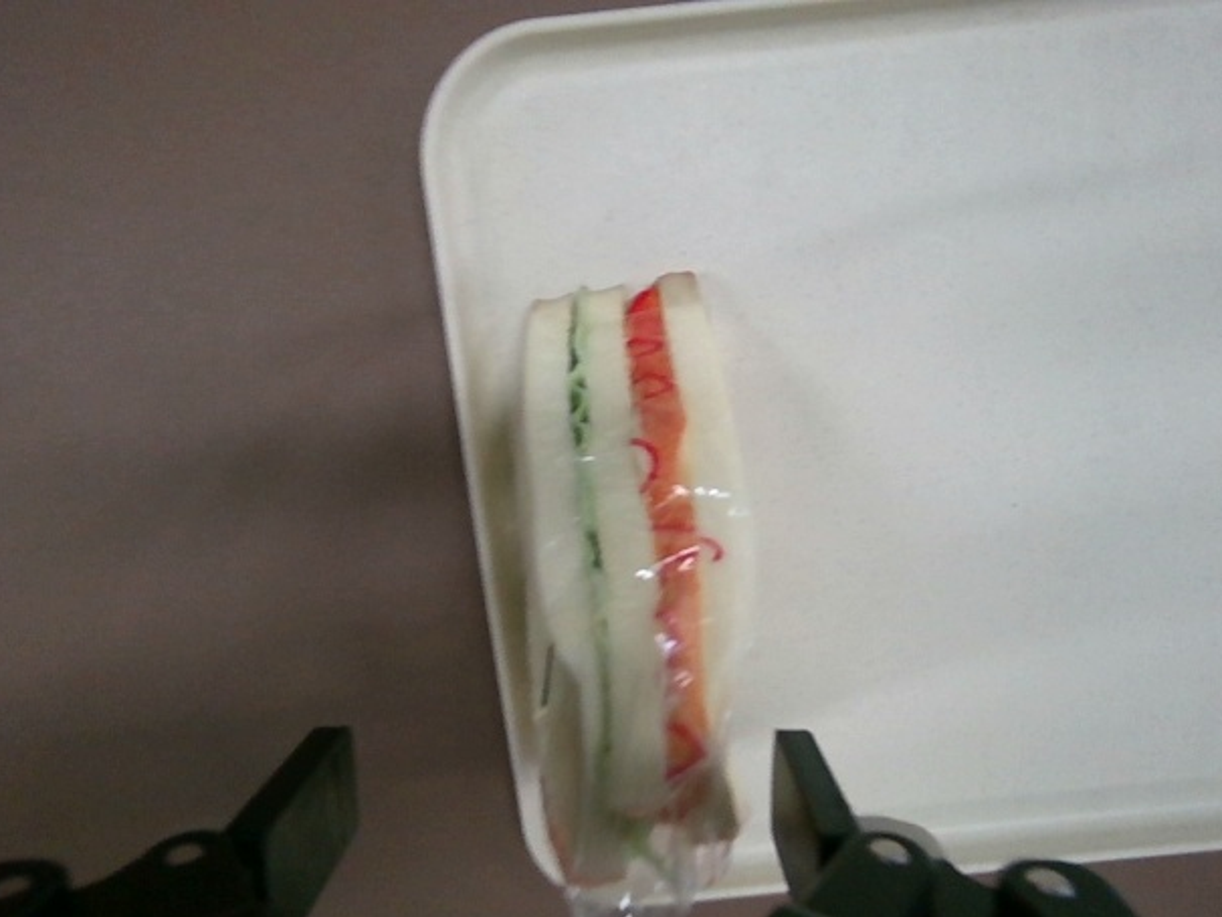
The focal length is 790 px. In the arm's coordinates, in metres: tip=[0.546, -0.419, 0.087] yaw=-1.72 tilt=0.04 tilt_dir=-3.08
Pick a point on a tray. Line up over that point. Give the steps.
Tray: at (970, 227)
Going straight down, the gripper lands at: (569, 746)
Offset right in the picture ~ 0.111 m
Offset up in the picture ~ 0.113 m
Picture right, in the arm's axes = (cos(yaw), sin(yaw)) = (cos(-1.72), sin(-1.72)) = (-0.149, -0.989)
Picture up, in the arm's axes = (-sin(yaw), cos(yaw)) = (0.989, -0.149)
Move = offset right * picture right + offset up * picture up = 0.111 * (-0.149, -0.989) + 0.113 * (0.989, -0.149) = (0.095, -0.127) m
New position = tip + move = (0.546, -0.419) + (0.095, -0.127) = (0.641, -0.546) m
Length of the move = sqrt(0.095**2 + (-0.127)**2) = 0.159 m
Lined up to begin with (within 0.02 m)? 0.159 >= 0.02, so no
